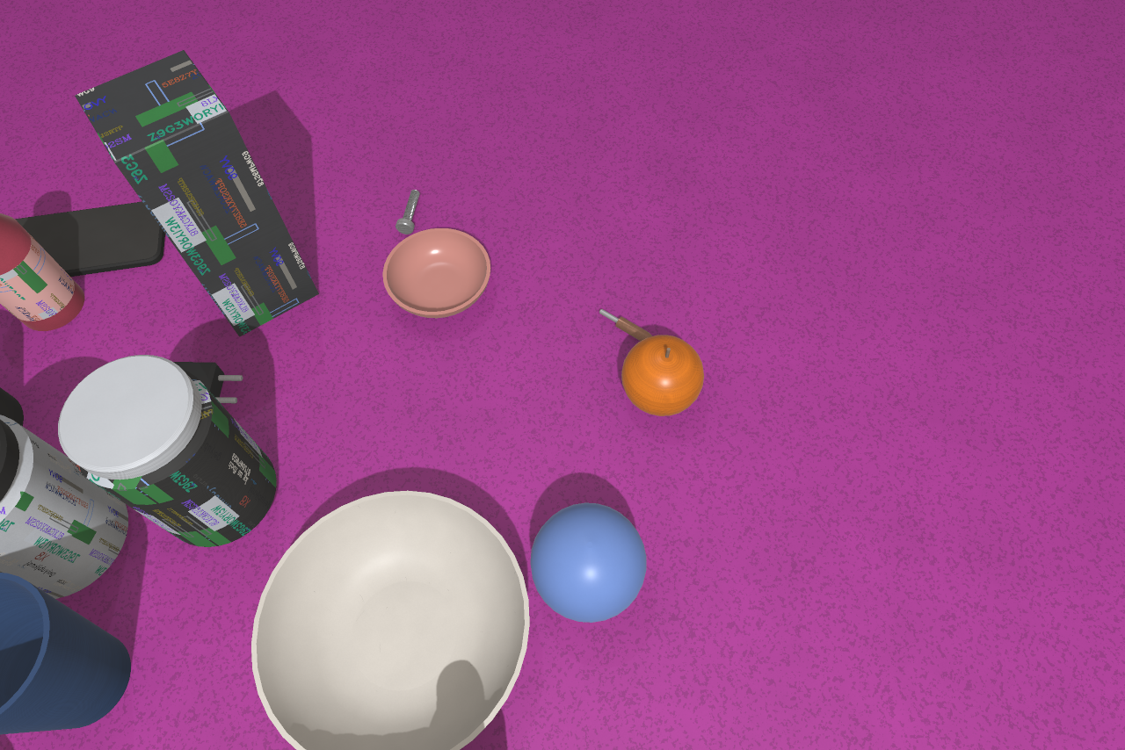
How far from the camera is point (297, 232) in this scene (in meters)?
0.66

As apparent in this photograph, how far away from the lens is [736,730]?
0.47 metres

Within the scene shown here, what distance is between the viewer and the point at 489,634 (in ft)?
1.58

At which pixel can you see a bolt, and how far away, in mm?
(408, 215), 651 mm

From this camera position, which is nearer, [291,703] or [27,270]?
[291,703]

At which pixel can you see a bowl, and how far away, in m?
[437, 272], 0.630 m

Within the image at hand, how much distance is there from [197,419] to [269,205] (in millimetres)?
174

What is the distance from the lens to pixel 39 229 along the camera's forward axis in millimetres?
648

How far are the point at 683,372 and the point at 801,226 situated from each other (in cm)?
21.9

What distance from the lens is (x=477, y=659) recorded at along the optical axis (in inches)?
18.81

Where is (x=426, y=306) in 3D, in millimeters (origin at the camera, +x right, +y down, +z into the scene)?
(-110, -55, 613)

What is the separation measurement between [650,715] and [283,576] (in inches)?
9.64

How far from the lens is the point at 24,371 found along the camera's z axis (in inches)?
23.25

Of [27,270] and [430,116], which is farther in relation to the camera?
[430,116]

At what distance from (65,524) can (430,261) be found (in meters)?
0.32

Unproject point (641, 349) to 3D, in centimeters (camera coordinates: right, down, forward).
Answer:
(5.6, -1.8, 54.0)

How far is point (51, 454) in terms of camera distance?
1.497 ft

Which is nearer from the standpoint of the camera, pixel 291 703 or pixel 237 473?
pixel 291 703

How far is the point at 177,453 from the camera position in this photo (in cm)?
42.0
